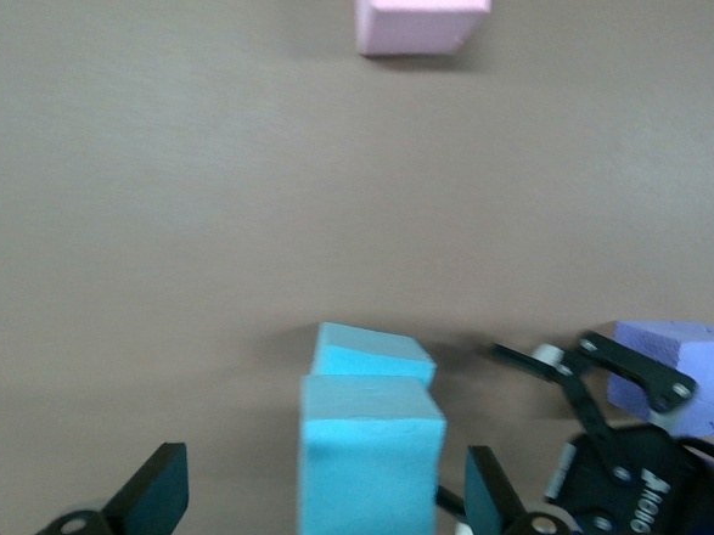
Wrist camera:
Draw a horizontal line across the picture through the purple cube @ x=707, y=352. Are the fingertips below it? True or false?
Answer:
True.
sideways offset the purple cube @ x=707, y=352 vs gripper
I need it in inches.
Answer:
8.9 to the right
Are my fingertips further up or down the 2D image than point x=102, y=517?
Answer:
Up.
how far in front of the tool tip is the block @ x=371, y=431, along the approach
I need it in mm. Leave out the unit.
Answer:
23
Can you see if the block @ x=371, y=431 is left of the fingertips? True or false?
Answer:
False.
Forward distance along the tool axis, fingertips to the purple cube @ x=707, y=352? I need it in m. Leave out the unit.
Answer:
0.126
